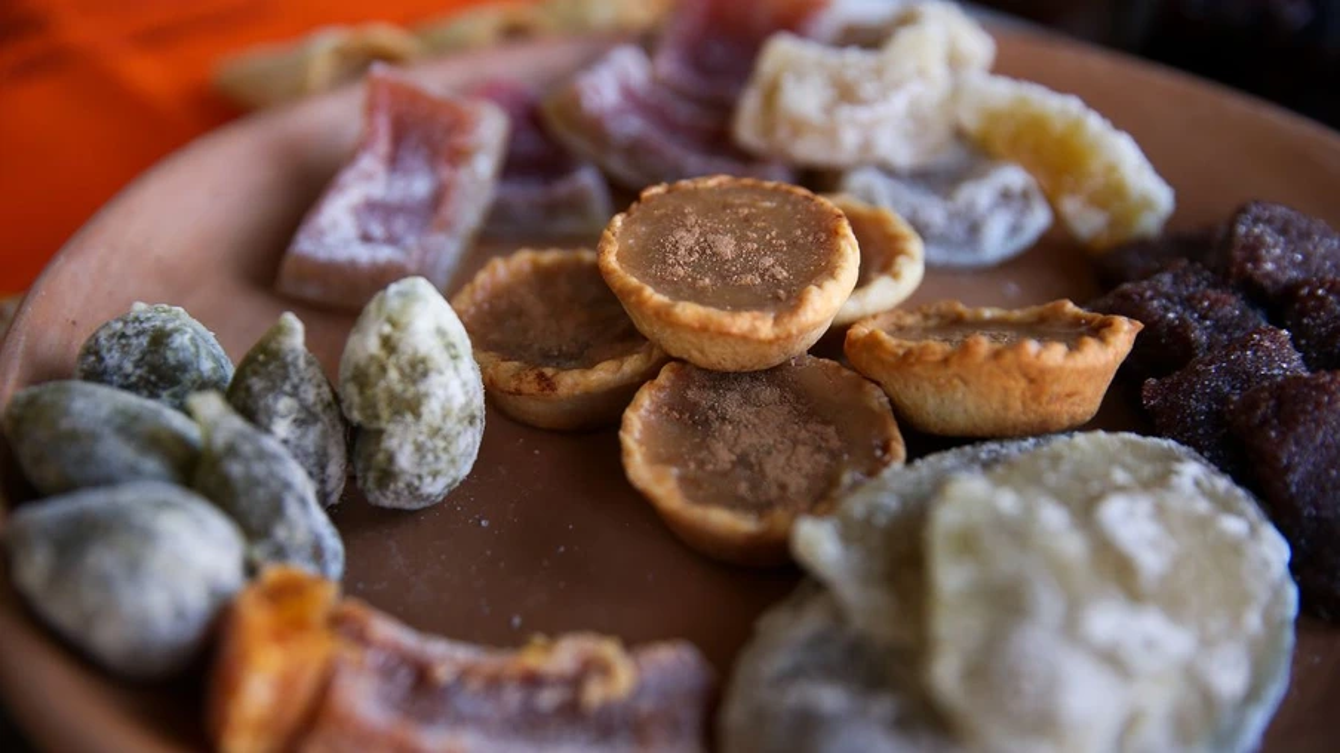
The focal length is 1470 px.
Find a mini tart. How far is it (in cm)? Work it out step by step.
Position in the image: (993, 366)
Edge pixels: (851, 363), (1118, 363)
Apparent size = 1118 − 851 = 267 px
True size ≈ 4.3 cm
Depth = focal length × true size / apparent size = 1470 × 4.3 / 267 = 23.7 cm
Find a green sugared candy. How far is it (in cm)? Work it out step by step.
Position in the image: (411, 396)
Edge pixels: (408, 277), (417, 509)
Apparent size = √((417 − 408)² + (509 − 277)²) = 232 px
True size ≈ 3.5 cm
Depth = focal length × true size / apparent size = 1470 × 3.5 / 232 = 22.2 cm
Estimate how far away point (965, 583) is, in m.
0.194
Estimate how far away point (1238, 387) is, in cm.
24.2
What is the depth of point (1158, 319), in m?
0.259
